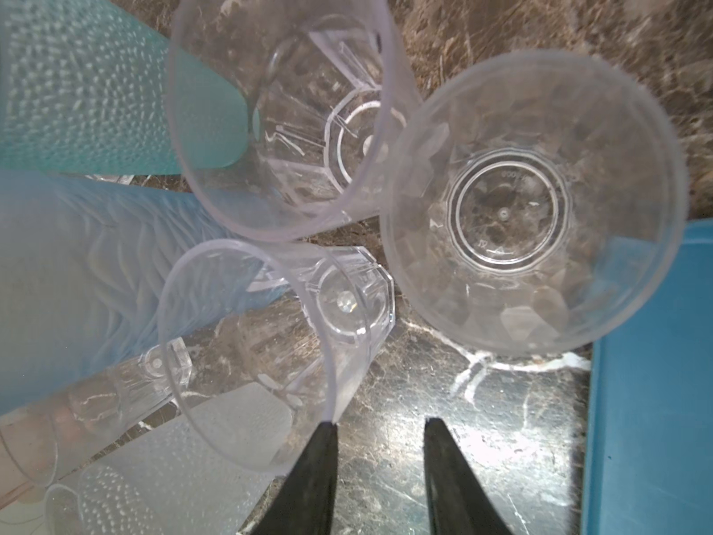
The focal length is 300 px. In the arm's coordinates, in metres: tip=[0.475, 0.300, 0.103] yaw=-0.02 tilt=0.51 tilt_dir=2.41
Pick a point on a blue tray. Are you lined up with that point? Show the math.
Blue tray: pixel (698, 441)
Going straight down, the gripper lands at: (440, 340)
Offset right in the image ≈ 0.115 m
Offset up in the image ≈ -0.025 m
Image right, in the arm's axes = (cos(yaw), sin(yaw)) = (cos(-0.02), sin(-0.02)) = (1.000, -0.020)
Image up, in the arm's axes = (-sin(yaw), cos(yaw)) = (0.020, 1.000)
Move = offset right × image right + offset up × image up = 0.115 × (1.000, -0.020) + (-0.025) × (0.020, 1.000) = (0.115, -0.027) m
Goal = tip + move = (0.475, 0.300) + (0.115, -0.027) = (0.590, 0.273) m
Length of the move = √(0.115² + (-0.027)²) = 0.118 m
Lined up (within 0.02 m)? 0.118 ≥ 0.02, so no
